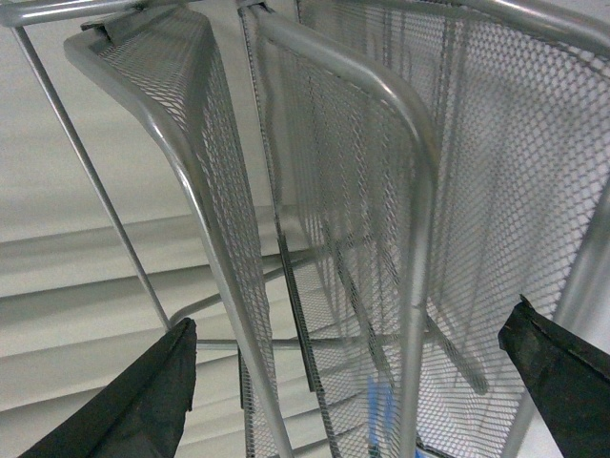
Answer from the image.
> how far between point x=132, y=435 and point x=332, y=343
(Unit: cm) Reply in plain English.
Point x=132, y=435 and point x=332, y=343 are 25.3 cm apart.
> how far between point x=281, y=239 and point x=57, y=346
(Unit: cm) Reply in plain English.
Point x=281, y=239 and point x=57, y=346 are 32.0 cm apart.
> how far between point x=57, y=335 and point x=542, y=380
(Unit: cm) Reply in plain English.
Point x=57, y=335 and point x=542, y=380 are 53.5 cm apart.
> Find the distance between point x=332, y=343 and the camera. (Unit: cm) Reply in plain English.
The depth of point x=332, y=343 is 31.1 cm.
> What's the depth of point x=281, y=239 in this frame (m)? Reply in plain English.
In camera coordinates, point x=281, y=239 has a depth of 0.441 m.
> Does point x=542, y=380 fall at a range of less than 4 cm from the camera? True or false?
false
